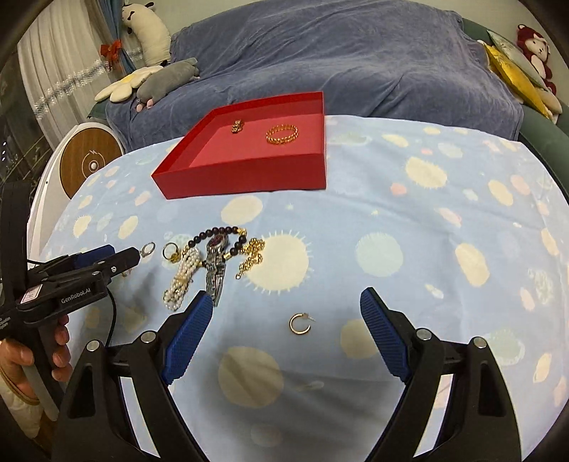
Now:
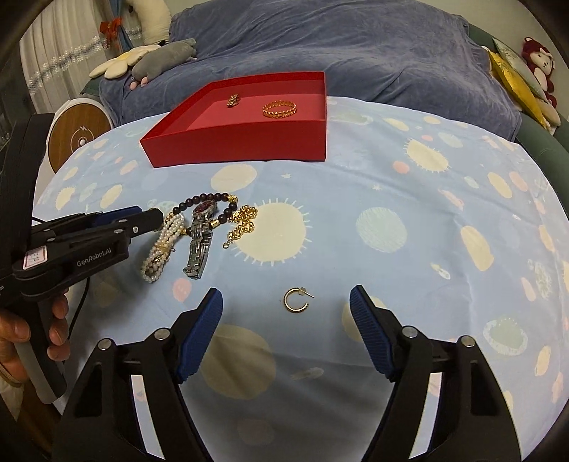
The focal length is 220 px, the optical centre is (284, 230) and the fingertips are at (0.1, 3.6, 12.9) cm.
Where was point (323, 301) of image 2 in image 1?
[323, 324]
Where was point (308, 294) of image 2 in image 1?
[311, 318]
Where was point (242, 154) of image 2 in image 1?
[248, 186]
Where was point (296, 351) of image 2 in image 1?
[300, 367]
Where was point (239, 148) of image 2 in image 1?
[245, 181]
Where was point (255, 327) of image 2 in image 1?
[264, 347]
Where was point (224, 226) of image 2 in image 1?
[236, 258]
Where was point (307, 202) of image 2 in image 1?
[309, 232]
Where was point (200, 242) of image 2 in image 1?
[215, 274]
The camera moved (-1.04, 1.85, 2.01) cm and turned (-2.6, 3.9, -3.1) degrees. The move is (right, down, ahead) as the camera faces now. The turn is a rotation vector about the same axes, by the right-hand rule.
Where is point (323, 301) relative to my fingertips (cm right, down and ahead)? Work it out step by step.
Same point in image 1: (323, 324)
Lens distortion: too large to triangulate
Depth by eye ~ 14.0 cm
Right of the camera ~ 2.6 cm
Down from the camera ~ 4.8 cm
Offset = (right, down, depth) - fingertips = (2.6, 4.8, 14.0) - (0.1, 3.6, 12.9) = (2.5, 1.2, 1.1) cm
Between the fingers? maybe
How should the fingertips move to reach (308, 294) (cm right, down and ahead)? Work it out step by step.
Same point in image 1: (311, 318)
Lens distortion: small
Without the rotation = (311, 318) rotated by (2.6, -3.9, 3.1) degrees = (291, 307)
Parallax in x = 291 - 308 = -17 px
Pixels from centre = 291 - 284 = 7 px
Depth = (focal length * move right - pixels from centre * move ahead) / parallax = (220 * (-1.04) - 7 * 2.01) / (-17) = (-228.8 - 14.07) / (-17) = -242.87 / (-17) = 14.3 cm
Right of the camera = (x - centre x) * depth / focal length = (308 - 284) * 14.3 / 220 = 1.6 cm
Down from the camera = (y - centre y) * depth / focal length = (294 - 230) * 14.3 / 220 = 4.2 cm
Offset = (right, down, depth) - fingertips = (1.6, 4.2, 14.3) - (0.1, 3.6, 12.9) = (1.5, 0.6, 1.4) cm
Between the fingers? maybe
